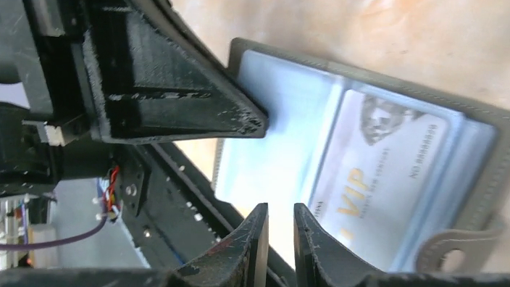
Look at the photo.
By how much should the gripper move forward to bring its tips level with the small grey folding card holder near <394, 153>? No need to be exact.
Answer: Roughly 2 centimeters ahead of the tips.
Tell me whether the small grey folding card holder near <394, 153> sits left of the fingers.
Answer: No.
